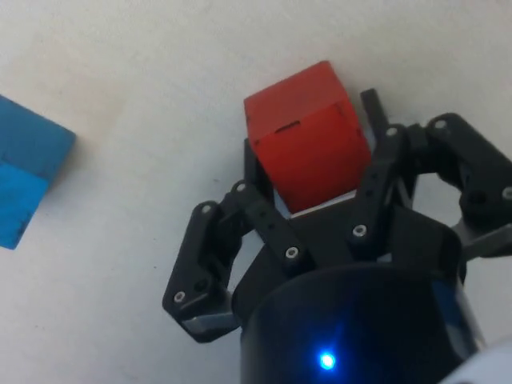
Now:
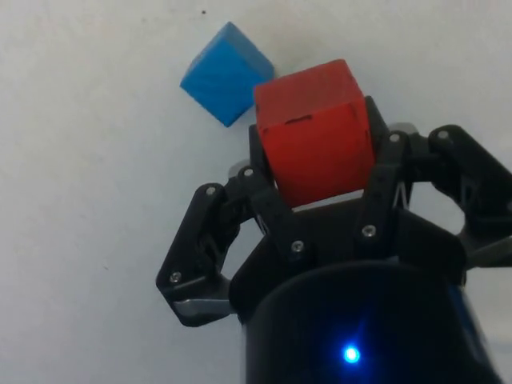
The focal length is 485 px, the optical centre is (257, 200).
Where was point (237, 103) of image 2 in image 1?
[8, 216]
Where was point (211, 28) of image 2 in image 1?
out of view
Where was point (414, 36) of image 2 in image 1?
[262, 51]
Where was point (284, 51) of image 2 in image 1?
[81, 112]
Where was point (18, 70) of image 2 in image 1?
out of view
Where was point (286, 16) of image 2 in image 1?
[61, 63]
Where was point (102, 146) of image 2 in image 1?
out of view
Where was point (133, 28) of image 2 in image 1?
out of view
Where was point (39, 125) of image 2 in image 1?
out of view
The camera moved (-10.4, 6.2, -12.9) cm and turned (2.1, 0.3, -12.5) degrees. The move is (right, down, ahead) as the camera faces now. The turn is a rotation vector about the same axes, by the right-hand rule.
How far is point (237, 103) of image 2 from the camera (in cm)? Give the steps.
Same point in image 1: (8, 216)
Lens distortion: small
Without the rotation = (8, 216) rotated by (-2.1, -0.3, 12.5) degrees = (5, 179)
Shift in x = 5 − 237 = -232 px
Pixels from centre = 5 − 257 = -252 px
Depth = (focal length × move right − pixels from centre × move ahead) ÷ shift = (485 × (-10.4) − (-252) × (-12.9)) ÷ (-232) = (-5044 − 3250.8) ÷ (-232) = -8294.8 ÷ (-232) = 35.8 cm
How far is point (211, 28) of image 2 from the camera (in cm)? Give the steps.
Same point in image 1: out of view, so can't triangulate
Estimated depth ≈ 38.2 cm
